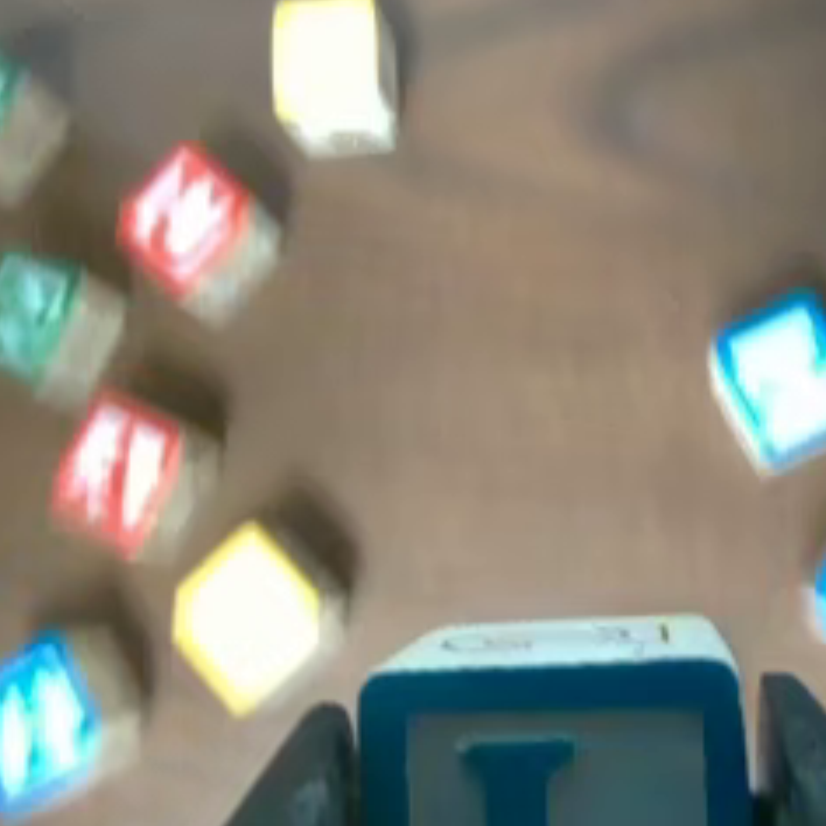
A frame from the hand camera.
Camera stays still; the red-lettered cube at column 134, row 481 moves. Right or left to be horizontally centred?
A) left B) right
B
With an aperture of 6 cm, is the gripper too narrow for the yellow-faced cube at column 260, row 600?
A) Yes B) No
B
Looking through the camera, how would the red-lettered cube at column 134, row 481 have to move, left/right, up/down and forward/back, to end up at the blue-lettered cube at column 782, row 365?
A) 17.3 cm to the right, 3.1 cm down, 1.5 cm back B) 17.3 cm to the left, 3.1 cm up, 1.5 cm back C) 17.3 cm to the left, 3.1 cm down, 1.5 cm back D) 17.3 cm to the right, 3.1 cm up, 1.5 cm back
D
As seen in the frame, should the blue-lettered cube at column 782, row 365 be carried up or down to reach the yellow-faced cube at column 260, row 600?
A) down B) up
A
From the camera's view, compared with the blue-lettered cube at column 782, row 365, is the yellow-faced cube at column 260, row 600 right or left?
A) right B) left
B
